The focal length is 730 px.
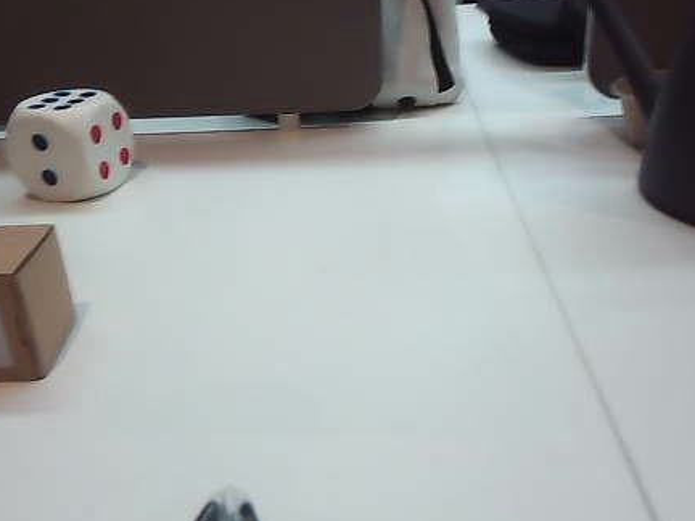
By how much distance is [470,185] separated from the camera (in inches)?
24.67

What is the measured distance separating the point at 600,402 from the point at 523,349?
5.3 centimetres

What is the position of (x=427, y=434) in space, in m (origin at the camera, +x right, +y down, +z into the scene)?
(0.038, 0.083, 0.358)

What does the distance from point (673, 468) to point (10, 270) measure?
331 millimetres

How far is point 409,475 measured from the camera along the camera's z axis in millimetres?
336

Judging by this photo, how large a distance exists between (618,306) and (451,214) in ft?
0.524

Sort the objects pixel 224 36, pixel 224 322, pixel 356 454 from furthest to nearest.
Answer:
pixel 224 36 > pixel 224 322 > pixel 356 454

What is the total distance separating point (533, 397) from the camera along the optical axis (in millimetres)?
380

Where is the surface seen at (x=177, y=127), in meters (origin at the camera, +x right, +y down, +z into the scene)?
(-0.192, -0.151, 0.813)

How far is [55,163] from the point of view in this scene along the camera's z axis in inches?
23.92

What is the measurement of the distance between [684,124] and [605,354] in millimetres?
218

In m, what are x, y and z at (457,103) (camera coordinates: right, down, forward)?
(0.126, -0.180, 0.841)

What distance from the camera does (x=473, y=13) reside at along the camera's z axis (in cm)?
132.8

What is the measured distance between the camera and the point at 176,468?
341mm

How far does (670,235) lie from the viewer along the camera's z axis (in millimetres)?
532

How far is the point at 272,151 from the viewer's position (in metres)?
0.724

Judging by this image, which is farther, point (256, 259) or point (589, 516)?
point (256, 259)

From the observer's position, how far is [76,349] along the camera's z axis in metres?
0.429

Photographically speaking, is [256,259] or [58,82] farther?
[58,82]

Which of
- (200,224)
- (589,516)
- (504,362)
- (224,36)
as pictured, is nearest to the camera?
(589,516)

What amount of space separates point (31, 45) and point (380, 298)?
506 millimetres

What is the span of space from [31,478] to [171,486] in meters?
0.067

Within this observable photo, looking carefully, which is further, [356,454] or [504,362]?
[504,362]
